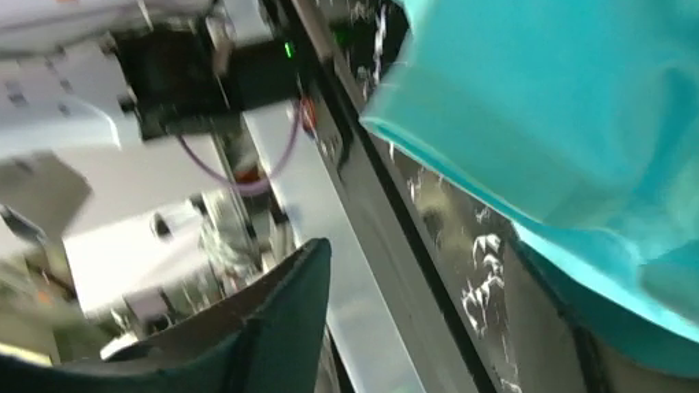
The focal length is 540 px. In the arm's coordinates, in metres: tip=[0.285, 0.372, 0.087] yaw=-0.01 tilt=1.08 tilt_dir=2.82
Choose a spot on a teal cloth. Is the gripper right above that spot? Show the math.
Teal cloth: at (625, 69)
Where the gripper would land: (586, 181)
Gap right in the image ≈ 0.017 m
Gap up in the image ≈ 0.048 m
Image right, in the arm's axes = (cos(yaw), sin(yaw)) = (cos(-0.01), sin(-0.01)) = (1.000, -0.010)
Image up, in the arm's axes = (-sin(yaw), cos(yaw)) = (0.010, 1.000)
Move = gap right · image right + gap up · image up = 0.017 · (1.000, -0.010) + 0.048 · (0.010, 1.000) = (0.017, 0.048) m
Goal = tip + move = (0.285, 0.372) + (0.017, 0.048) = (0.302, 0.420) m
Length of the move = √(0.017² + 0.048²) = 0.051 m
Lined up (within 0.02 m)? 0.051 ≥ 0.02, so no
